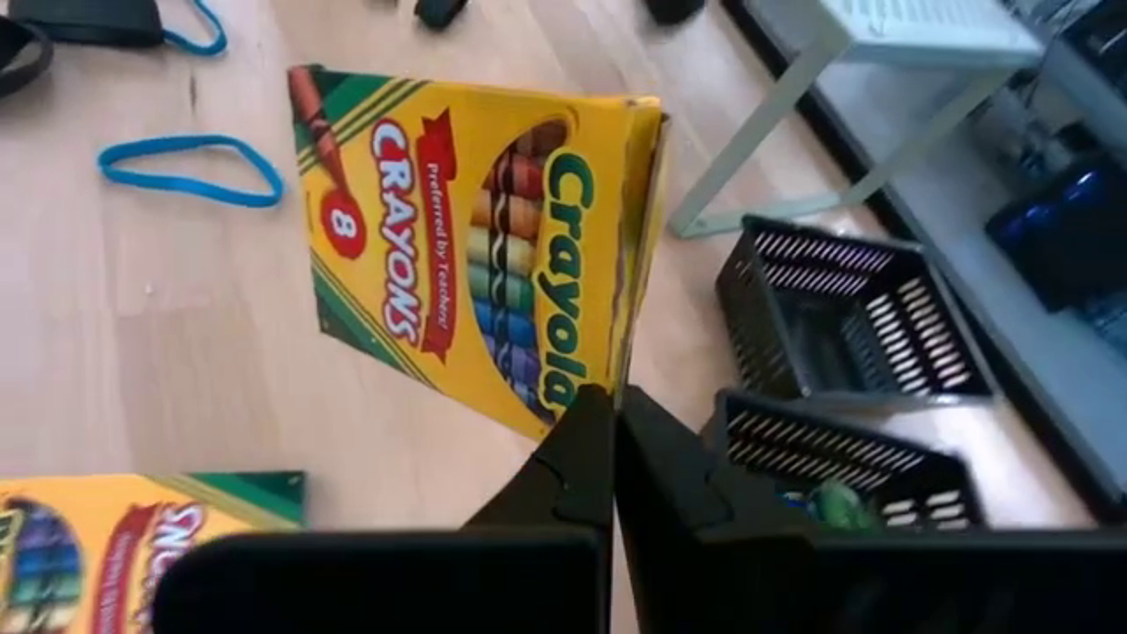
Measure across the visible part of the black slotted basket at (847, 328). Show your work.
Real span: about 15.9 cm
Opposite edges: (721, 299), (972, 343)
Apparent span = sqrt((972 - 721)^2 + (343 - 299)^2) = 255 px
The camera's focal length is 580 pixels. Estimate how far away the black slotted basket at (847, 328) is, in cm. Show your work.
Depth = focal length * real span / apparent span = 580 * 15.9 / 255 = 36.2 cm
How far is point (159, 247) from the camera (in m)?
0.243
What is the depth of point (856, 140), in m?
0.505
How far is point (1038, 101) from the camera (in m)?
2.519
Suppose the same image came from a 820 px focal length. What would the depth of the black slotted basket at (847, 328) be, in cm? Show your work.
Depth = focal length * real span / apparent span = 820 * 15.9 / 255 = 51.1 cm
